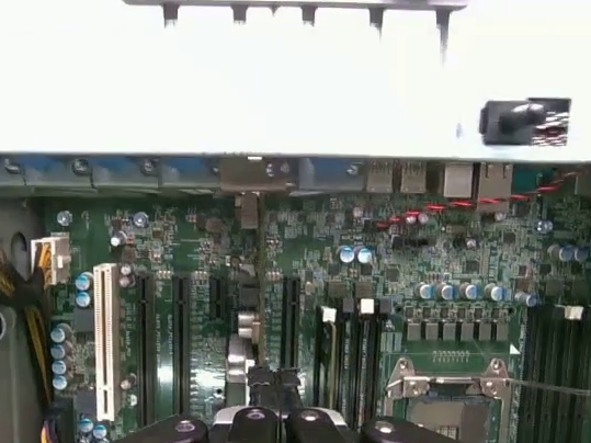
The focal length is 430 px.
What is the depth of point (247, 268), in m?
0.244
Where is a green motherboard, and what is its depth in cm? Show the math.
Position in the image: (453, 281)
Edges: (68, 333), (590, 329)
Apparent size = √((590 − 68)² + (333 − 329)²) = 522 px
Actual size ≈ 30.1 cm
Depth = focal length × actual size / apparent size = 430 × 30.1 / 522 = 24.8 cm
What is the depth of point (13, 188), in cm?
13.6
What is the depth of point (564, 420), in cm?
25.7
